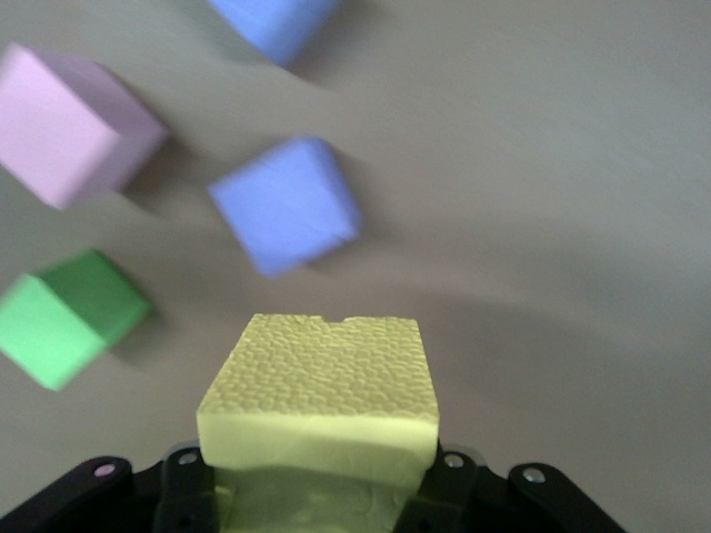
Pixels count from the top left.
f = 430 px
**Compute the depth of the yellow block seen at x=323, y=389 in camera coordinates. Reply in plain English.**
From the lens, the yellow block seen at x=323, y=389 is about 0.123 m away.

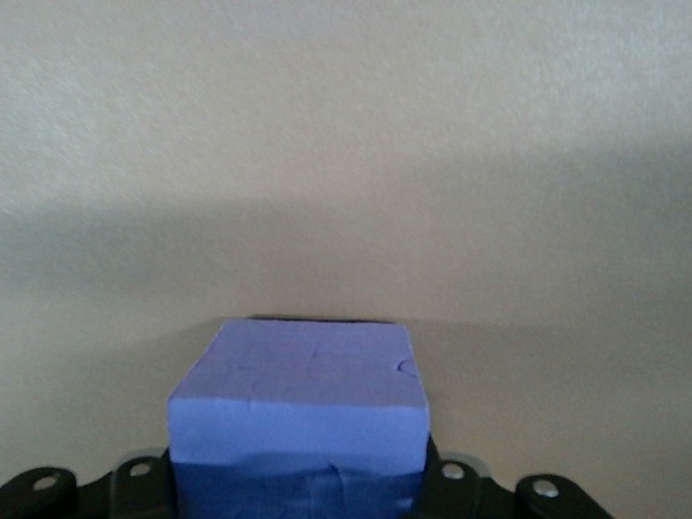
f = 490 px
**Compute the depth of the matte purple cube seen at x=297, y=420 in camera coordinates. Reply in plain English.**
From the lens, the matte purple cube seen at x=297, y=420 is about 0.107 m away.

